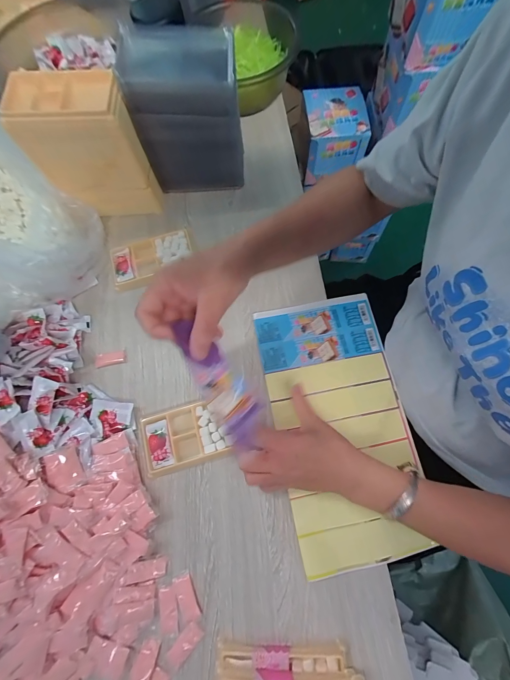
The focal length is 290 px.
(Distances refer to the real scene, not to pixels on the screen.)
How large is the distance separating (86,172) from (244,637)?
626mm

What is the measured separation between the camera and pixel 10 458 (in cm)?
33.7

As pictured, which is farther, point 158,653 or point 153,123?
point 153,123

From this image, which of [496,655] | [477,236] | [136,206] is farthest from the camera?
[496,655]

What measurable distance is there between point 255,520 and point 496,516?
245 mm

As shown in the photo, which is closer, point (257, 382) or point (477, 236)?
point (477, 236)

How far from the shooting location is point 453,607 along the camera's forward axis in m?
0.715

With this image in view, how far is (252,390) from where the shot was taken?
391mm

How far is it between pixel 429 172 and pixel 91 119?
38.9 cm

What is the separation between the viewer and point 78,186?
17.99 inches

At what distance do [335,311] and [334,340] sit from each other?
46 mm

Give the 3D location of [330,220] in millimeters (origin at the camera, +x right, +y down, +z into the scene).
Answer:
(87, -136, 335)

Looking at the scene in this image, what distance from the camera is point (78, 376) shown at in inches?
16.58

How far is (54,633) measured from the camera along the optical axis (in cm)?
30.2

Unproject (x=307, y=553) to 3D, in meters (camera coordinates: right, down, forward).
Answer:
(0.061, 0.245, 0.317)

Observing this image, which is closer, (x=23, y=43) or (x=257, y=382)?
(x=257, y=382)

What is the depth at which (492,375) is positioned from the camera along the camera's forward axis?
231 millimetres

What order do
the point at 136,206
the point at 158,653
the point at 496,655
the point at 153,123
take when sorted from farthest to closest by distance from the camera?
the point at 496,655
the point at 136,206
the point at 153,123
the point at 158,653

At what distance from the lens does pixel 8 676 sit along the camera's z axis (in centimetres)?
30.3

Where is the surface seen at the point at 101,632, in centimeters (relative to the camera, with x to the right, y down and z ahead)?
(-16.7, 32.1, 30.7)

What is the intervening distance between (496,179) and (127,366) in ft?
1.458

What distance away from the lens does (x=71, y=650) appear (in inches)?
11.87

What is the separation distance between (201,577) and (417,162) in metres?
0.500
